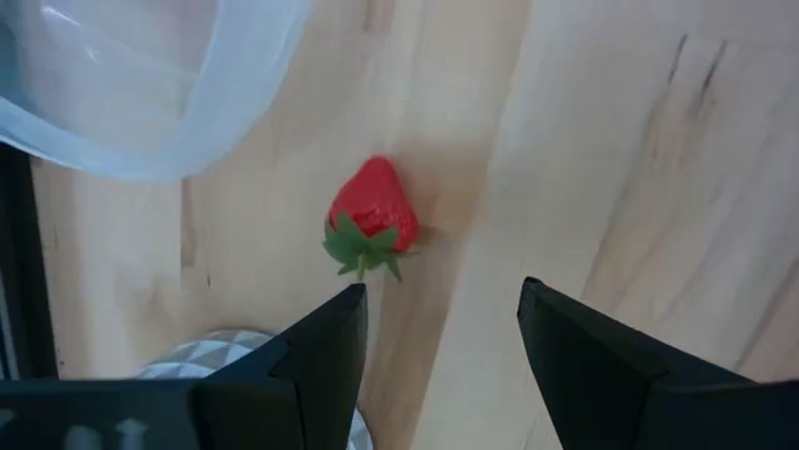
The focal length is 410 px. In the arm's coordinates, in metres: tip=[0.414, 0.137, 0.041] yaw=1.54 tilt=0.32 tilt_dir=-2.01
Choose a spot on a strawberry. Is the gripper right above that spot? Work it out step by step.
Strawberry: pixel (370, 223)
Going straight down, the gripper lands at: (466, 254)
Offset right in the picture: about -0.027 m
Offset up in the picture: about 0.017 m
Picture right, in the arm's axes = (cos(yaw), sin(yaw)) = (cos(1.54), sin(1.54)) = (0.031, 1.000)
Picture up, in the arm's axes = (-sin(yaw), cos(yaw)) = (-1.000, 0.031)
Move = offset right * picture right + offset up * picture up = -0.027 * (0.031, 1.000) + 0.017 * (-1.000, 0.031) = (-0.018, -0.026) m
New position = tip + move = (0.414, 0.137) + (-0.018, -0.026) = (0.396, 0.111) m
Length of the move = sqrt((-0.018)^2 + (-0.026)^2) = 0.032 m
Lined up (within 0.02 m)? 0.032 >= 0.02, so no
